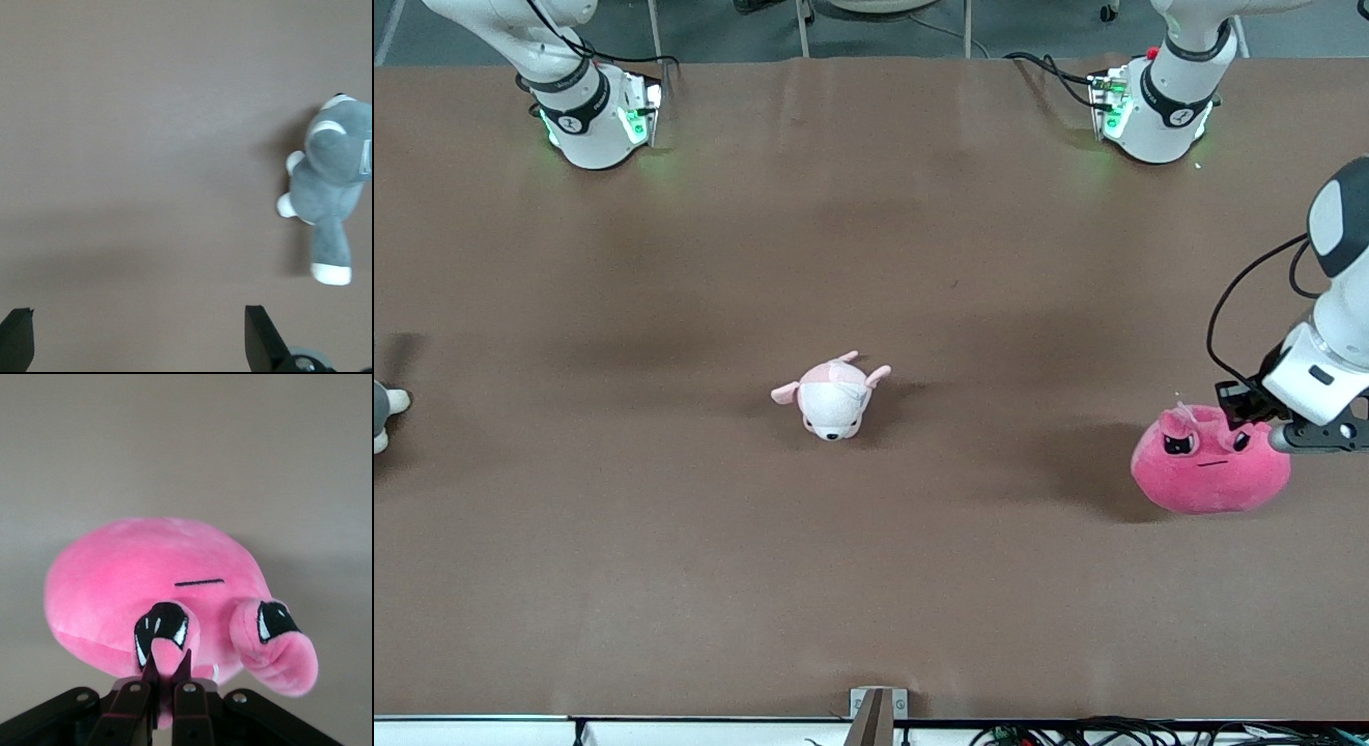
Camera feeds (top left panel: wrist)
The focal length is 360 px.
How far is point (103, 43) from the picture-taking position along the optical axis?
22.80 inches

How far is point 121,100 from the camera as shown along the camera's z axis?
58.9cm

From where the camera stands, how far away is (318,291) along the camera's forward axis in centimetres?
64.4

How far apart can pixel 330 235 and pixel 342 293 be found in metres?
0.174

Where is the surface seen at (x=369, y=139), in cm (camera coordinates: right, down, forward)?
(23.4, -5.9, 47.3)

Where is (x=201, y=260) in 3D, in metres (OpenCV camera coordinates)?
(0.025, 0.128, 0.623)

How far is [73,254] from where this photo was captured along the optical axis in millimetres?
605

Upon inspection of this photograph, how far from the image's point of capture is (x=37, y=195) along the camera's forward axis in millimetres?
591

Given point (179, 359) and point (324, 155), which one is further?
point (179, 359)

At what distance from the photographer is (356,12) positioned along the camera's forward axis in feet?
1.994

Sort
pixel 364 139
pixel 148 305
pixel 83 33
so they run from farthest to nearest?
pixel 148 305, pixel 83 33, pixel 364 139

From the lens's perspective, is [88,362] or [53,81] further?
[88,362]

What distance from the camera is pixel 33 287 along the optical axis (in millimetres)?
604

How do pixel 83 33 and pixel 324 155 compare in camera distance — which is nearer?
pixel 324 155

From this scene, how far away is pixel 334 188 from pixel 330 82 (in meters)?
0.198

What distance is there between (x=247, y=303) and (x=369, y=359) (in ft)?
0.806

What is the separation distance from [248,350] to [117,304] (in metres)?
0.509

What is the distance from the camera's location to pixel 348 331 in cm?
65.4

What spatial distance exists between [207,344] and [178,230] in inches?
8.31

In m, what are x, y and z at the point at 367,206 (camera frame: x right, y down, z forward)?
(0.311, 0.036, 0.637)

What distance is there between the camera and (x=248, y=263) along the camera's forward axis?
0.630 meters

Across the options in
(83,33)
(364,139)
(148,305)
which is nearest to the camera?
(364,139)
